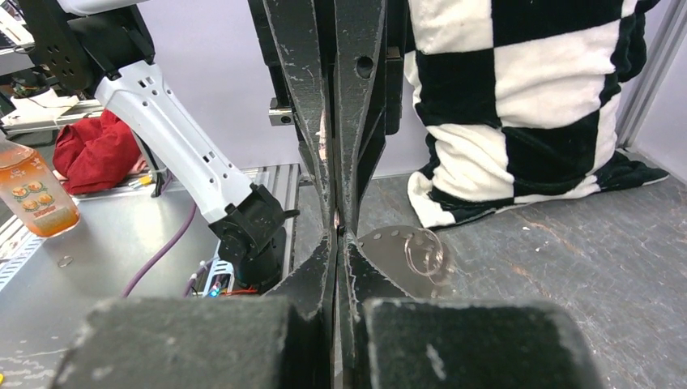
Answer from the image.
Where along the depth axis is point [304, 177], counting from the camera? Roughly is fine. 0.75 m.
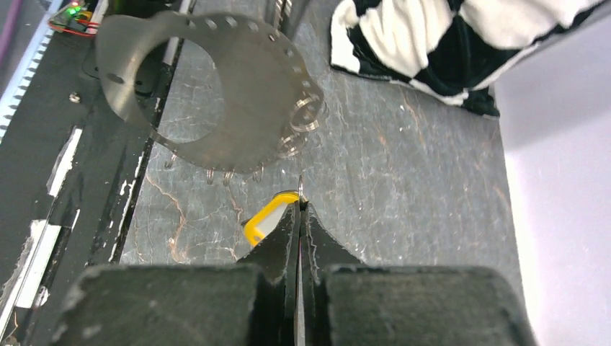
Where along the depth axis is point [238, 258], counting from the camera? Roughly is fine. 0.36 m.
